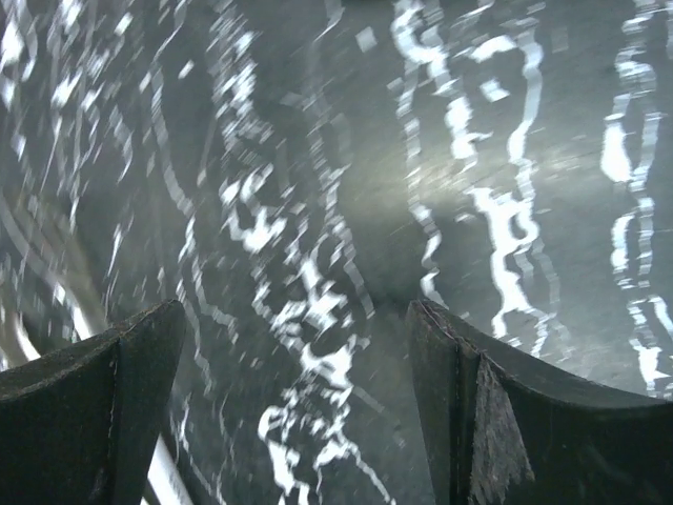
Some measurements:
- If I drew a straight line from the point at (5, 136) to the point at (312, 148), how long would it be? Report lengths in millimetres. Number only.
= 202
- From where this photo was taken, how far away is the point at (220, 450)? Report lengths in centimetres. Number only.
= 26.9
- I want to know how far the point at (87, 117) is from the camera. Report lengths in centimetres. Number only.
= 26.8
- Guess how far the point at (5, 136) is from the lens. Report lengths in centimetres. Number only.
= 28.0
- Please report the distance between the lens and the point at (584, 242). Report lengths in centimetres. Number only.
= 22.2
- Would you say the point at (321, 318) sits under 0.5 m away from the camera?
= Yes.
